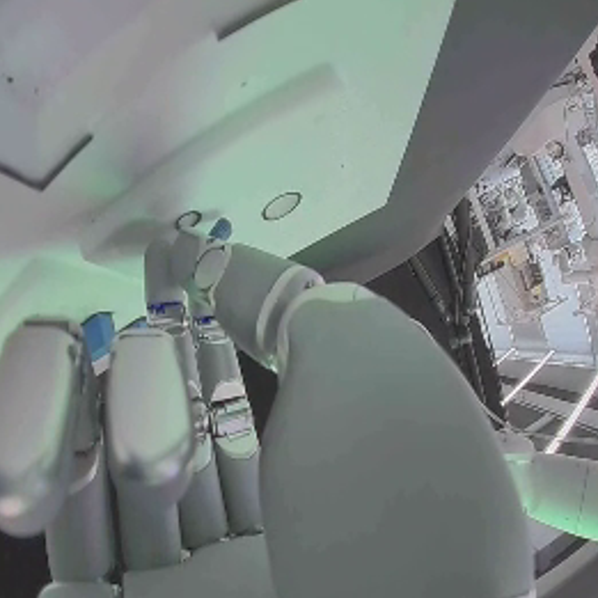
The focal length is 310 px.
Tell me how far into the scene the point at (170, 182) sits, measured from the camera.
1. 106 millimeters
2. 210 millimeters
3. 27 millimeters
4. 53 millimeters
1
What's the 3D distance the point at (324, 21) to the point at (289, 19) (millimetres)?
12 millimeters
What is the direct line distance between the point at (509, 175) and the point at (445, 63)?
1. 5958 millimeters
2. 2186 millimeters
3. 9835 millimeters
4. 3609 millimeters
4
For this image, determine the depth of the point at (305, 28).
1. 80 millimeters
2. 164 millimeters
1
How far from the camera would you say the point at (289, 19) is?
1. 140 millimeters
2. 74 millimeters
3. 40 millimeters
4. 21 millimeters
2
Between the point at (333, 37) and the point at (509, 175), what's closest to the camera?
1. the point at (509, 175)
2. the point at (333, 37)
2
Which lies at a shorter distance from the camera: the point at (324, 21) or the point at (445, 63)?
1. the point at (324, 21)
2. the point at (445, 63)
1
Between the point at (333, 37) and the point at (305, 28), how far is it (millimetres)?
12 millimeters
